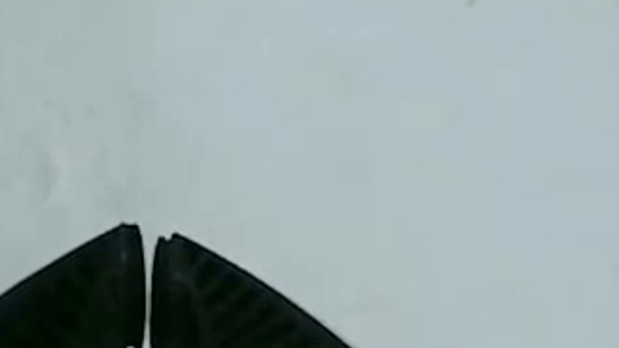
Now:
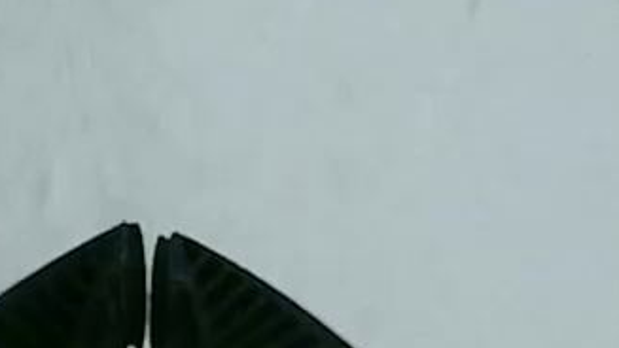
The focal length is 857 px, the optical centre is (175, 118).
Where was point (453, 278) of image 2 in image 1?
[445, 270]
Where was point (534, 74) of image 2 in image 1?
[528, 69]
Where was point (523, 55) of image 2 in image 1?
[517, 50]
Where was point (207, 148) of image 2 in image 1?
[205, 141]
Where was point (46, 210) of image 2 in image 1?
[47, 202]
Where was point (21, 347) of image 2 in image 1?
on the gripper
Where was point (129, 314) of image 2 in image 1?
on the gripper
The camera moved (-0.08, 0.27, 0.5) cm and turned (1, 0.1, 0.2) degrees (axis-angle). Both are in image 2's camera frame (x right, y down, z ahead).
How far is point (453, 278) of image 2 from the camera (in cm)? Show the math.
In image 1: (445, 270)
Lens distortion: small
Without the rotation = (445, 270) rotated by (-1, -0.1, -0.2) degrees = (445, 284)
Parallax in x = 445 − 453 = -8 px, too small to triangulate
Estimated depth ≈ 27.5 cm
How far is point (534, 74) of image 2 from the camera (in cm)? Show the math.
In image 1: (528, 69)
Lens distortion: small
Without the rotation = (528, 69) rotated by (-1, -0.1, -0.2) degrees = (526, 83)
Parallax in y = 83 − 74 = 9 px, too small to triangulate
Estimated depth ≈ 30.4 cm
